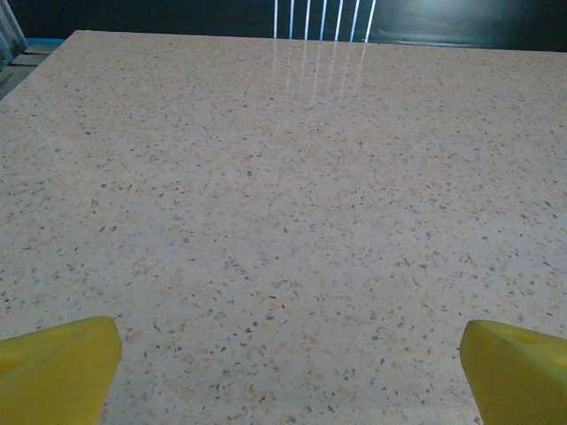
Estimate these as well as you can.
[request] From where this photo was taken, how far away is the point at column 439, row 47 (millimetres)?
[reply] 417 mm
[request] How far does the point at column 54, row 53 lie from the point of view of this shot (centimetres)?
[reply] 36.0 cm
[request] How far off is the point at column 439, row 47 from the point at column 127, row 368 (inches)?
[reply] 18.1 in
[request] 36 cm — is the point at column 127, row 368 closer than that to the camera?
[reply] yes
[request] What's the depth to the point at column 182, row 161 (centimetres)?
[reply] 25.3 cm
